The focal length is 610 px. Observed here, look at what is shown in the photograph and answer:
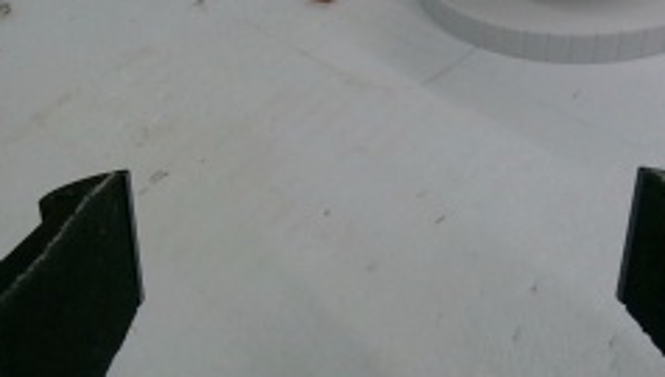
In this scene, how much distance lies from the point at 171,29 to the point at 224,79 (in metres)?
0.068

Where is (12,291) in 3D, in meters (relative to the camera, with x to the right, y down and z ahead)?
(-0.035, 0.011, 0.066)

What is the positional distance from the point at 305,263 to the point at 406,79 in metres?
0.109

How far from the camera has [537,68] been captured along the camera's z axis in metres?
0.275

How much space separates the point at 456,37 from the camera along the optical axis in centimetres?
29.9

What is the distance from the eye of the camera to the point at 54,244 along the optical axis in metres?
0.075

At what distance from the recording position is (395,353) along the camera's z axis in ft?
0.639

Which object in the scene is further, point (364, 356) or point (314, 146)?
point (314, 146)

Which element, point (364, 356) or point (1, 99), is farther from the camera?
point (1, 99)

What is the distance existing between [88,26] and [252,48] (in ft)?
0.408

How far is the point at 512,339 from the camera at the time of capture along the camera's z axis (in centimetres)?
19.1

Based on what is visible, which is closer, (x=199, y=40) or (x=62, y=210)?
(x=62, y=210)

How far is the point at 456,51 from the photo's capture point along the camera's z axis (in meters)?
0.292

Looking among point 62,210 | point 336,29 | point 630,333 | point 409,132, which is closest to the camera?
point 62,210

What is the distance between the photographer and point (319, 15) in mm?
333

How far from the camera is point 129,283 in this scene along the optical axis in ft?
0.311

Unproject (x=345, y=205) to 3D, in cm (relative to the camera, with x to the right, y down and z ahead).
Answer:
(0.5, 0.6, 24.0)

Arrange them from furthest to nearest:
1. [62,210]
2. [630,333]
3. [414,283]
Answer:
[414,283] > [630,333] > [62,210]

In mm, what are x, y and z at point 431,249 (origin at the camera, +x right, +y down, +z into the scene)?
(35, 22, 219)

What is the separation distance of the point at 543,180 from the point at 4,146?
10.20 inches

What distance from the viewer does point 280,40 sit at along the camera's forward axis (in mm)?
323

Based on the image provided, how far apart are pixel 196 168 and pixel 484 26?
14.8 centimetres

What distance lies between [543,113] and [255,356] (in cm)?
15.2
